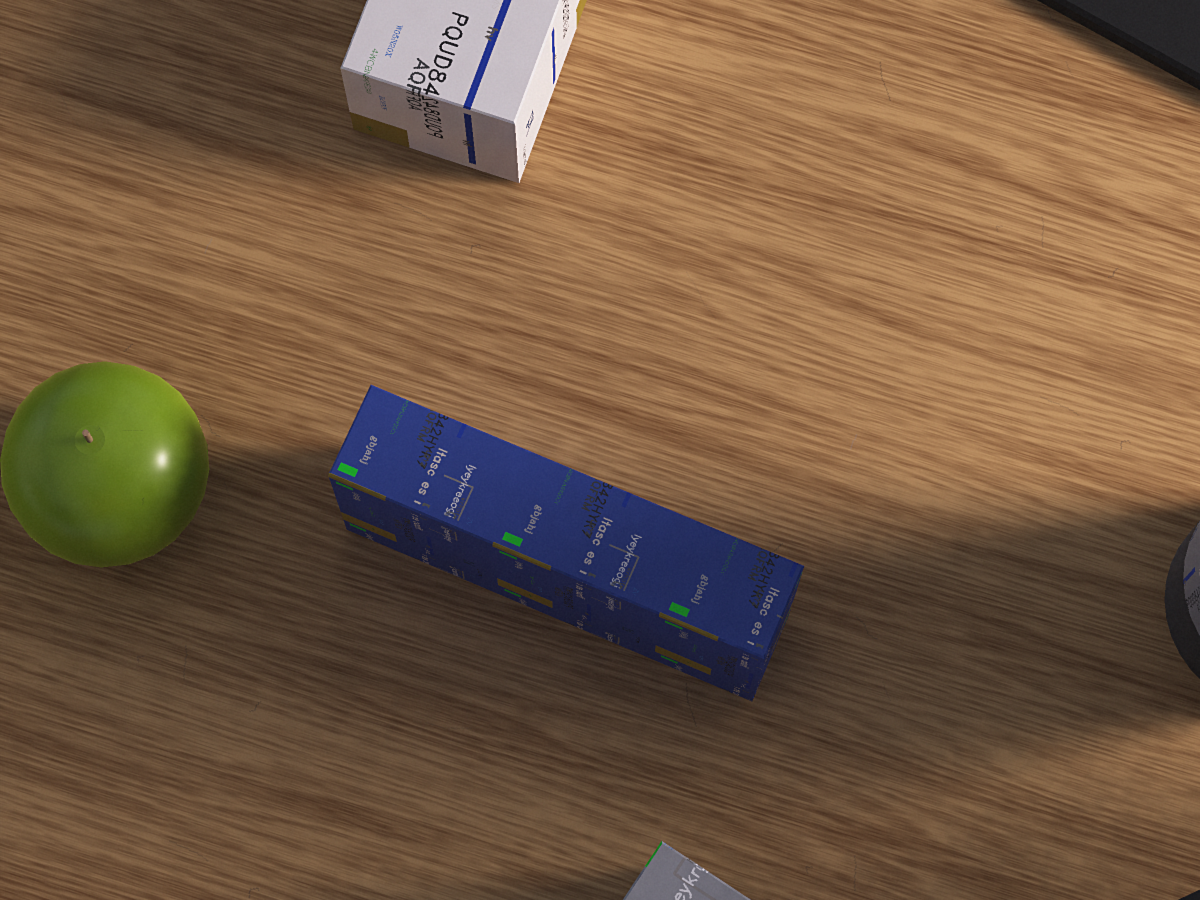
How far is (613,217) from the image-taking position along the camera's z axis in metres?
1.247

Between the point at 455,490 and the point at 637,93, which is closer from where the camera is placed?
the point at 455,490

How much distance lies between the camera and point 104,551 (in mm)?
1158

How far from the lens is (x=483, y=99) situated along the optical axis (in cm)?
118.6

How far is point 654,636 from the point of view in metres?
1.153

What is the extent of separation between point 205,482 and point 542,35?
0.223 m

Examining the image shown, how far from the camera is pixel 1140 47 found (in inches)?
49.45

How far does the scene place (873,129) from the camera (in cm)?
125.7

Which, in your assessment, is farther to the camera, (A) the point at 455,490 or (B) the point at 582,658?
(B) the point at 582,658

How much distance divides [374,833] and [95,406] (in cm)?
20.1

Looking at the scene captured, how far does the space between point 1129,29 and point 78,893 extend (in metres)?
0.561

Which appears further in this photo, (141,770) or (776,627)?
(141,770)

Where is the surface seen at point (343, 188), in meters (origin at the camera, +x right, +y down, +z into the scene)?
(-0.108, -0.110, 1.250)

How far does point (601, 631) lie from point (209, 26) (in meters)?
0.313

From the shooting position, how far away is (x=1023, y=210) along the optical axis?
4.095 feet

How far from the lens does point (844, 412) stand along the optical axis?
1225 mm

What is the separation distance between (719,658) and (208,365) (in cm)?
25.3

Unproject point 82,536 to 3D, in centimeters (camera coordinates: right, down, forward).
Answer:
(-20.0, 3.3, 115.1)

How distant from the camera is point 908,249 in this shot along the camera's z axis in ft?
4.079

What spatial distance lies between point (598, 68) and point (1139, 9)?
0.754 ft

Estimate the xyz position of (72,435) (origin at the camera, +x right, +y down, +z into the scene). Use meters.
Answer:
(-0.202, -0.006, 1.144)
